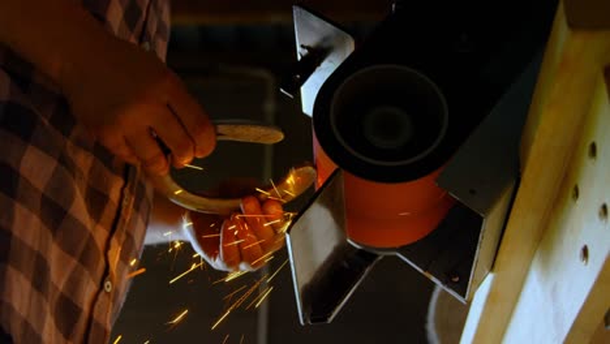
- camera range to the metal bracket at (314, 55): 1.29 meters
